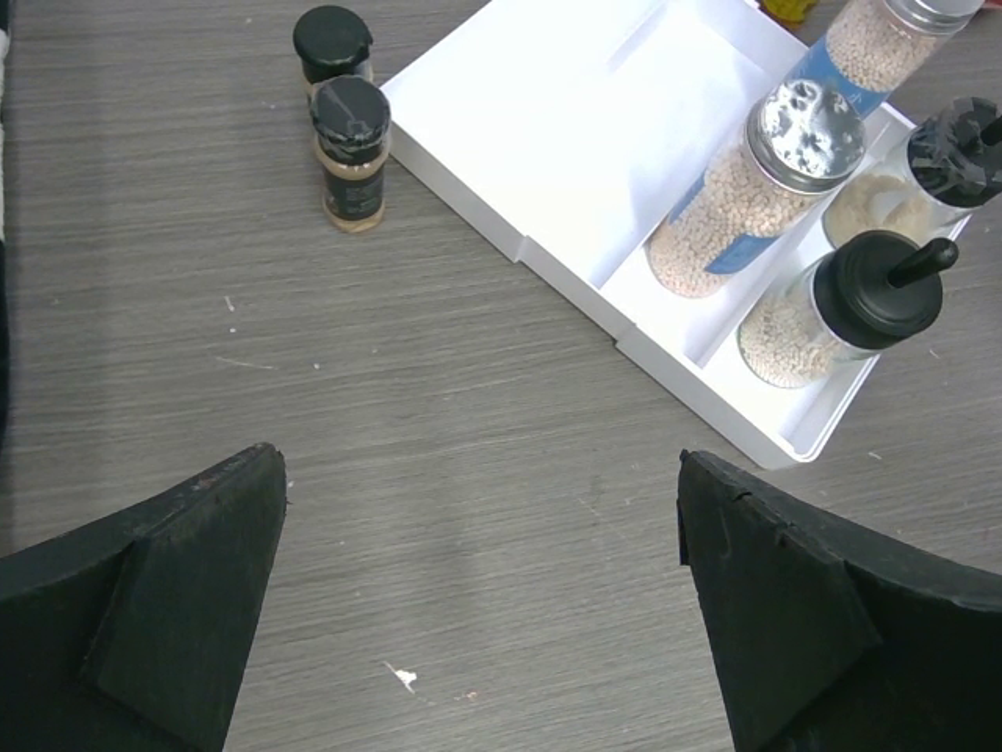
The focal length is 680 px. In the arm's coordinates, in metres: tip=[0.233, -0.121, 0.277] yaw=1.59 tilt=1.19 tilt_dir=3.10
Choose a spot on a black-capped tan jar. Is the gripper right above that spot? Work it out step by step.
Black-capped tan jar: pixel (351, 108)
Where the gripper would land: (414, 548)
Gap right in the picture ≈ -0.046 m
Gap up in the picture ≈ 0.209 m
Picture right, in the arm's axes = (cos(yaw), sin(yaw)) = (cos(1.59), sin(1.59)) = (-0.019, 1.000)
Picture up, in the arm's axes = (-sin(yaw), cos(yaw)) = (-1.000, -0.019)
Move = gap right · picture right + gap up · picture up = -0.046 · (-0.019, 1.000) + 0.209 · (-1.000, -0.019) = (-0.208, -0.050) m
Goal = tip + move = (0.233, -0.121) + (-0.208, -0.050) = (0.025, -0.171) m
Length of the move = √((-0.208)² + (-0.050)²) = 0.214 m
Lined up (within 0.02 m)? 0.214 ≥ 0.02, so no
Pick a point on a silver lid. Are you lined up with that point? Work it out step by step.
Silver lid: pixel (802, 126)
Where the gripper would land: (414, 548)
Gap right in the picture ≈ 0.170 m
Gap up in the picture ≈ 0.187 m
Picture right, in the arm's axes = (cos(yaw), sin(yaw)) = (cos(1.59), sin(1.59)) = (-0.019, 1.000)
Picture up, in the arm's axes = (-sin(yaw), cos(yaw)) = (-1.000, -0.019)
Move = gap right · picture right + gap up · picture up = 0.170 · (-0.019, 1.000) + 0.187 · (-1.000, -0.019) = (-0.190, 0.166) m
Goal = tip + move = (0.233, -0.121) + (-0.190, 0.166) = (0.043, 0.045) m
Length of the move = √((-0.190)² + 0.166²) = 0.252 m
Lined up (within 0.02 m)? 0.252 ≥ 0.02, so no
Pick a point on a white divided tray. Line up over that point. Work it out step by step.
White divided tray: pixel (567, 108)
Where the gripper would land: (414, 548)
Gap right in the picture ≈ 0.098 m
Gap up in the picture ≈ 0.307 m
Picture right, in the arm's axes = (cos(yaw), sin(yaw)) = (cos(1.59), sin(1.59)) = (-0.019, 1.000)
Picture up, in the arm's axes = (-sin(yaw), cos(yaw)) = (-1.000, -0.019)
Move = gap right · picture right + gap up · picture up = 0.098 · (-0.019, 1.000) + 0.307 · (-1.000, -0.019) = (-0.309, 0.092) m
Goal = tip + move = (0.233, -0.121) + (-0.309, 0.092) = (-0.076, -0.029) m
Length of the move = √((-0.309)² + 0.092²) = 0.322 m
Lined up to begin with (within 0.02 m)? 0.322 ≥ 0.02, so no
